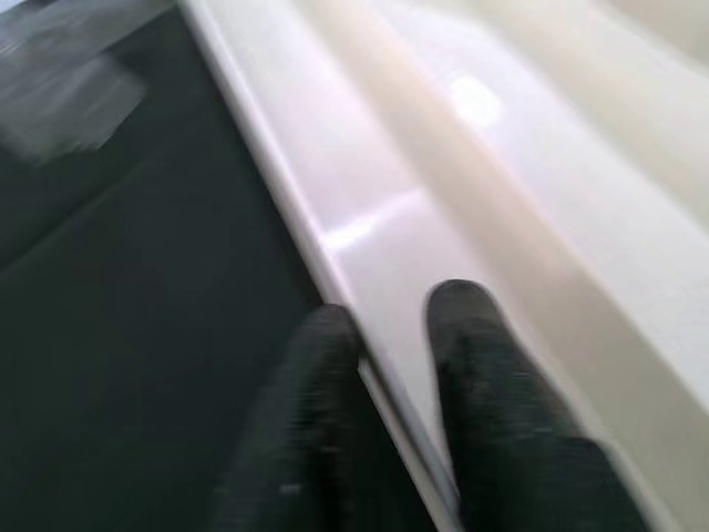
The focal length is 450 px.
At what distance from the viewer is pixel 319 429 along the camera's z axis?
0.210ft

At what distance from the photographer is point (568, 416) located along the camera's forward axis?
0.216 ft

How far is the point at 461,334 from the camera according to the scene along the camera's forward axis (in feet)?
0.240

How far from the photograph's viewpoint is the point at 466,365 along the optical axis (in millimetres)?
68

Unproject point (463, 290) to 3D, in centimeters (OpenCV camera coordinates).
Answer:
(2.1, 0.6, 8.8)

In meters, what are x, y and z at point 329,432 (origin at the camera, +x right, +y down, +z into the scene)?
(-0.004, 0.025, 0.066)

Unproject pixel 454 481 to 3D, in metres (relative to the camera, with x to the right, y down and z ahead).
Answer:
(0.016, 0.035, 0.071)

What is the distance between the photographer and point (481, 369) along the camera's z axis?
66 millimetres

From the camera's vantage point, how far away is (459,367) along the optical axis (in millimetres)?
70

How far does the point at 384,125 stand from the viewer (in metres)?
0.177

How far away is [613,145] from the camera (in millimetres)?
153

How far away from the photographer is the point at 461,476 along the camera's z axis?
6.8 cm
